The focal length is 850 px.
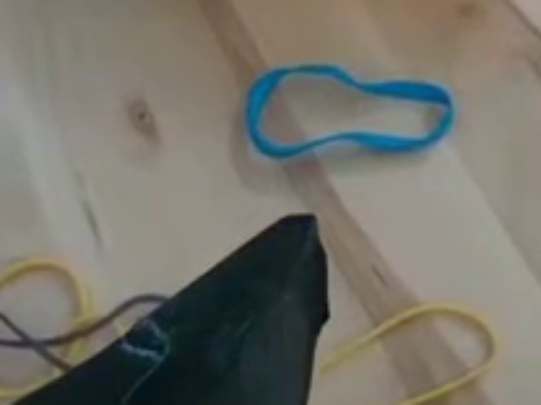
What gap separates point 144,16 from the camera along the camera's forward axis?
323 millimetres

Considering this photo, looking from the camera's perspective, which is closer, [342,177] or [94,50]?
[342,177]

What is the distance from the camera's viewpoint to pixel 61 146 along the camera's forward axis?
303 mm

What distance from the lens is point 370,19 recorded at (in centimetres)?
31.6

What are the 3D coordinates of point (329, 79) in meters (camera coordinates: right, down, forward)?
(0.022, -0.045, 0.305)

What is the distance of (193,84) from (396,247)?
95 millimetres

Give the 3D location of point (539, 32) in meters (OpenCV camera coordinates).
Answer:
(0.102, -0.065, 0.308)

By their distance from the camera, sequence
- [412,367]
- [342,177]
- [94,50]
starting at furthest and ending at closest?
1. [94,50]
2. [342,177]
3. [412,367]

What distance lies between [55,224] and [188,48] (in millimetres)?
79

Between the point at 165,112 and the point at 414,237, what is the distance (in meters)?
0.10

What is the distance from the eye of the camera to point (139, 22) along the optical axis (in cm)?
32.2

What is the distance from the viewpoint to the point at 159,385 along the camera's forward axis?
0.220 feet

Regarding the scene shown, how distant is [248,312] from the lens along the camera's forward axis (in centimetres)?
7.9

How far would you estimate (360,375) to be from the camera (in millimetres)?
261

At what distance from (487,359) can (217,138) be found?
0.384 feet

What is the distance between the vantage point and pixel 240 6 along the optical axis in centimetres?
32.2

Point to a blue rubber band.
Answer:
[347, 112]

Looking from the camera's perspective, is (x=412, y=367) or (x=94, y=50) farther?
(x=94, y=50)
